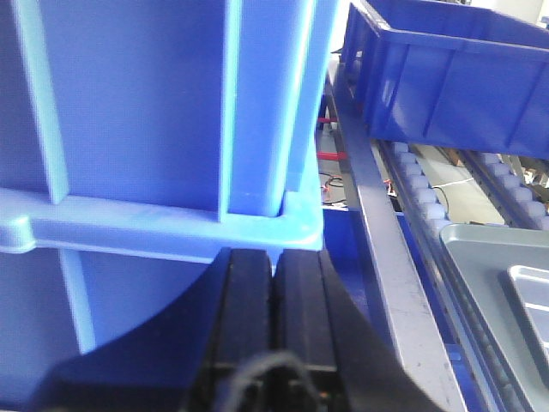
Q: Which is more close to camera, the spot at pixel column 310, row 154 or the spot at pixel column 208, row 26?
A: The spot at pixel column 208, row 26.
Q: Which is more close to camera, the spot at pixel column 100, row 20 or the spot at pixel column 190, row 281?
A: The spot at pixel column 100, row 20.
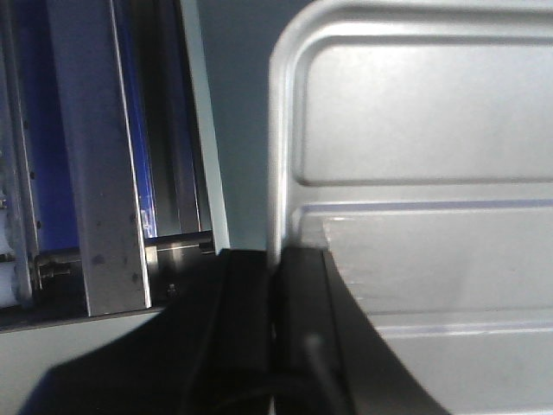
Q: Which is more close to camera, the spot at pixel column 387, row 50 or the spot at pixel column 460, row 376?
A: The spot at pixel column 387, row 50.
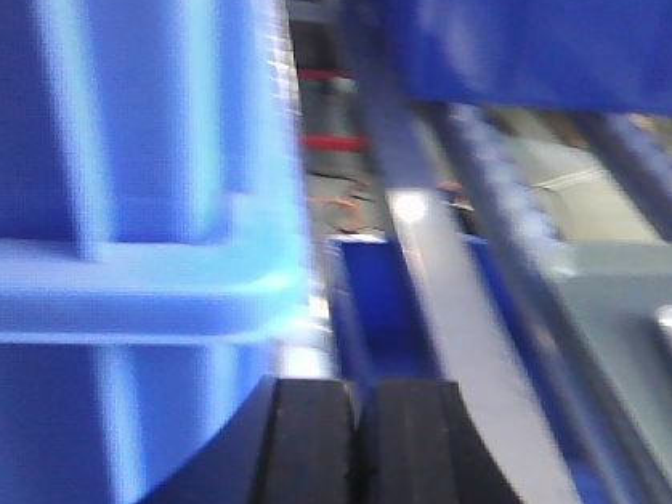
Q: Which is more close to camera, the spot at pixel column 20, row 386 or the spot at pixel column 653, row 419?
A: The spot at pixel column 20, row 386.
